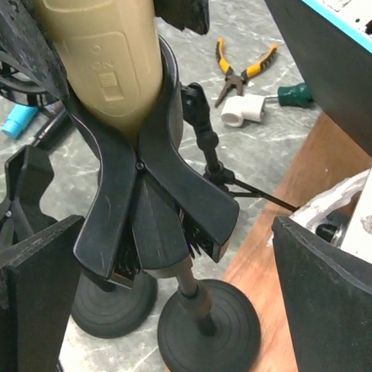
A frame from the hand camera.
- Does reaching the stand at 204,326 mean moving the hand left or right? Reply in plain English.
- The side of the gripper that the stand at 204,326 is on is the right.
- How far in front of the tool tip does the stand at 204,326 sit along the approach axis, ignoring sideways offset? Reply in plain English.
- The forward distance from the fingertips along the gripper's pointing direction to the stand at 204,326 is 41 millimeters.
